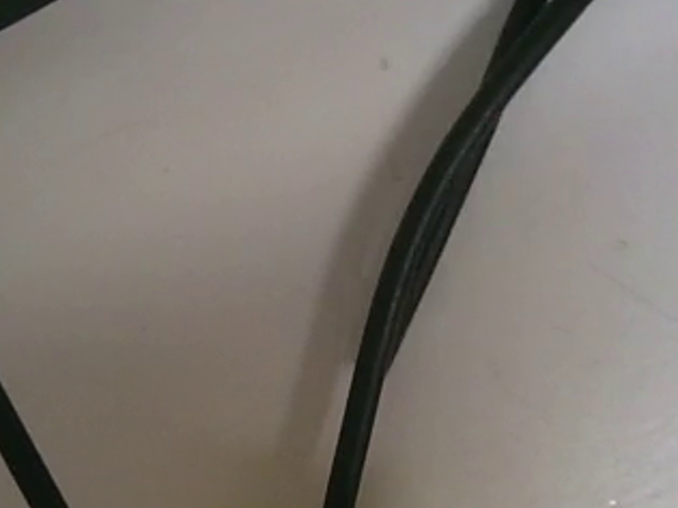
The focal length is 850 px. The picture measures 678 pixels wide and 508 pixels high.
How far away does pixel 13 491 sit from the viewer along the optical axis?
9.1 centimetres

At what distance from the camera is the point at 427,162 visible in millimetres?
91

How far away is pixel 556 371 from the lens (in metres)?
0.09

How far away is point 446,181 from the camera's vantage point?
88 mm

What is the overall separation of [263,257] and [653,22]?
0.155 feet

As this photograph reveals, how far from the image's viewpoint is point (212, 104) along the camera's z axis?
0.297 feet

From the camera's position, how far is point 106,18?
0.09 m

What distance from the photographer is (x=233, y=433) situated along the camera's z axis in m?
0.09

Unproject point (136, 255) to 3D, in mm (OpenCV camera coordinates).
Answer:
(-22, 0, 91)

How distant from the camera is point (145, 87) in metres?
0.09

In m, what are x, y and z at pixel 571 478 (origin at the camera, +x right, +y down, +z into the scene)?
(0.025, 0.024, 0.092)

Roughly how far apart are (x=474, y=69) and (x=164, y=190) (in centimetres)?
3.5

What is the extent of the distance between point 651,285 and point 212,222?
0.05m

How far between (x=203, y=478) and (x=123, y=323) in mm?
19

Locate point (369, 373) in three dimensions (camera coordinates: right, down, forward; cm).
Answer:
(0.3, 1.3, 8.8)

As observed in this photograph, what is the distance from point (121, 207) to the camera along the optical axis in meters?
0.09

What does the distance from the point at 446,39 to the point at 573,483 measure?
4.9 centimetres

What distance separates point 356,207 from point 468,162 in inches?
0.49
